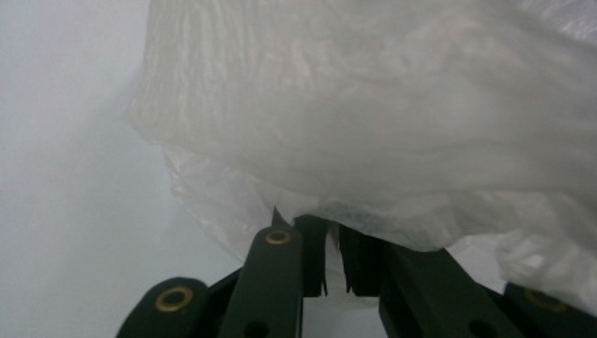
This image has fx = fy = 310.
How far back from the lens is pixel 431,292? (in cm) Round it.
6

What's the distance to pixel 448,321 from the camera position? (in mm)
50

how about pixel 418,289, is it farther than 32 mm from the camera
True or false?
True

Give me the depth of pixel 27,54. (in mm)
152

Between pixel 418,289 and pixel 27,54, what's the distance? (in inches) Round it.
8

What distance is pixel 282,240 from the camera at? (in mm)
69

